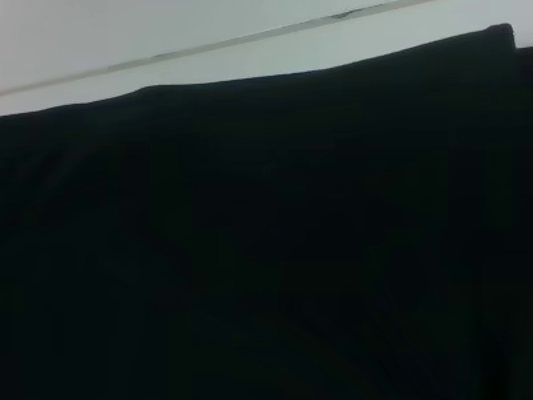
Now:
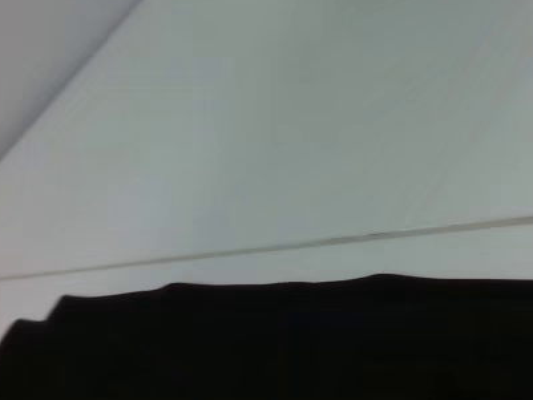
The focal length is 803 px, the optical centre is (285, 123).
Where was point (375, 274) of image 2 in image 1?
[153, 91]
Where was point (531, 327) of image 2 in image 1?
[294, 123]
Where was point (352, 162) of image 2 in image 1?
out of view
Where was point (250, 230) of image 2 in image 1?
[31, 62]
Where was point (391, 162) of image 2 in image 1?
out of view
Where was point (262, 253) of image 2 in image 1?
[42, 83]
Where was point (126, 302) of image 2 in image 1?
out of view
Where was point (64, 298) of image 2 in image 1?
out of view
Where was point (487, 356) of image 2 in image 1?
[251, 154]
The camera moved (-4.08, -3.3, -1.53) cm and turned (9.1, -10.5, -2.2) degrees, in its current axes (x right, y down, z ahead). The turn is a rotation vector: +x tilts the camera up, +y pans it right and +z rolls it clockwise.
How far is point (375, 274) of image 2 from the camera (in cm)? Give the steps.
In image 1: (153, 91)
Lens distortion: small
Corrected for the turn = (153, 91) rotated by (-9.1, 10.5, 2.2) degrees = (300, 217)
Shift in x = 300 - 375 = -75 px
Pixels from centre = 300 - 285 = 15 px
Depth = (focal length · move right - pixels from centre · move ahead) / shift = (803 · (-4.08) - 15 · (-1.53)) / (-75) = (-3276.24 - (-22.95)) / (-75) = -3253.29 / (-75) = 43.4 cm
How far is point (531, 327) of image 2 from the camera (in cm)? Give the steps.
In image 1: (294, 123)
Lens distortion: small
Corrected for the turn = (294, 123) rotated by (-9.1, 10.5, 2.2) degrees = (442, 256)
Shift in x = 442 - 531 = -89 px
Pixels from centre = 442 - 285 = 157 px
Depth = (focal length · move right - pixels from centre · move ahead) / shift = (803 · (-4.08) - 157 · (-1.53)) / (-89) = (-3276.24 - (-240.21)) / (-89) = -3036.03 / (-89) = 34.1 cm
